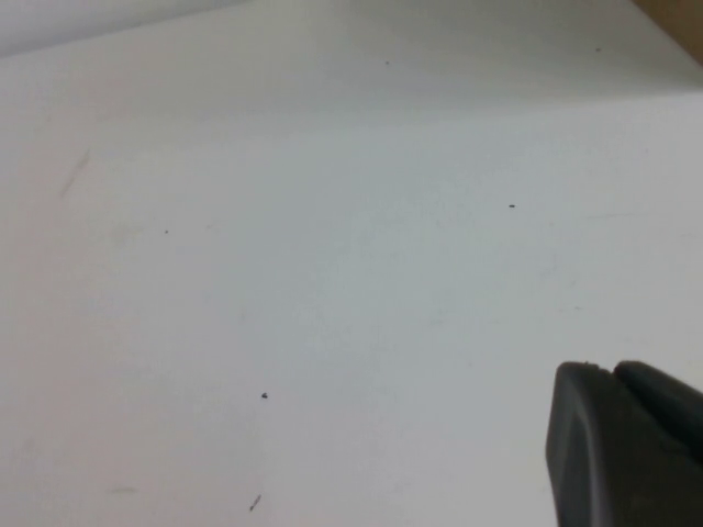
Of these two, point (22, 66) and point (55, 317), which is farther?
point (22, 66)

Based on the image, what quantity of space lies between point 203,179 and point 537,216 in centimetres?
12.5

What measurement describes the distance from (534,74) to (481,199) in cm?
6.7

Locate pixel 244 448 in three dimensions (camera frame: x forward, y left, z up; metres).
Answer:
(0.194, 0.032, -0.052)

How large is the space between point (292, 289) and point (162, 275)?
0.160 feet

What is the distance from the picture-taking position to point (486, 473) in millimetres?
178

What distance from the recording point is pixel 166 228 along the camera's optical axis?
0.809 feet

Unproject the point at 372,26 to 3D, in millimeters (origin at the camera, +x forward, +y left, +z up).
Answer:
(303, -8, 110)

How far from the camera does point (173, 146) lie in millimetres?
271

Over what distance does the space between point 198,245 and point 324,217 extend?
0.152ft

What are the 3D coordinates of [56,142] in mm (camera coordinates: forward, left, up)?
(284, 125, 54)

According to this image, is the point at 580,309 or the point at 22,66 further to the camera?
the point at 22,66

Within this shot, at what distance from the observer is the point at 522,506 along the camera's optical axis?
0.564 ft

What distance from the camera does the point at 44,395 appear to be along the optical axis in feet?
0.707

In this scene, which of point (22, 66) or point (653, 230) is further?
point (22, 66)

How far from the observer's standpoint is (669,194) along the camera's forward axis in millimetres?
219

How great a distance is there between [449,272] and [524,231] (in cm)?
2.9

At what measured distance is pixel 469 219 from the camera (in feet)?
0.741

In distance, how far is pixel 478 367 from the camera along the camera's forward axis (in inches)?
7.69

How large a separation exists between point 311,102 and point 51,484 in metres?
0.167

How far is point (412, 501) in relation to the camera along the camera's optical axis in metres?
0.177
